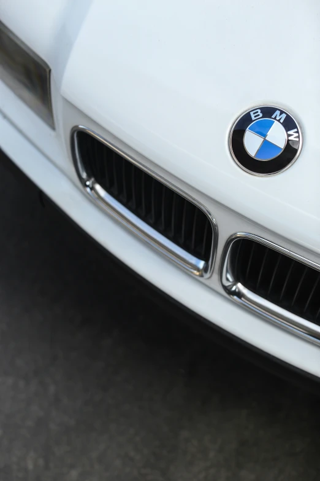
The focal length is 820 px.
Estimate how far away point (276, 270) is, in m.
0.994
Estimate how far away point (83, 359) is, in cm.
130.0
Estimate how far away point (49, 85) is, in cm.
103.0
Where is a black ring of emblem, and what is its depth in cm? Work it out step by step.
Position in the image: (264, 164)
Edge pixels: (230, 144), (301, 142)
Apparent size = sqrt((301 - 230)**2 + (144 - 142)**2) = 71 px
Actual size ~ 8.1 cm
Depth = focal length * actual size / apparent size = 820 * 8.1 / 71 = 93.5 cm
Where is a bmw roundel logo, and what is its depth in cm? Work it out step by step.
Position in the image: (265, 140)
Edge pixels: (232, 153), (299, 127)
Apparent size = sqrt((299 - 232)**2 + (153 - 127)**2) = 72 px
Actual size ~ 8.1 cm
Depth = focal length * actual size / apparent size = 820 * 8.1 / 72 = 92.2 cm
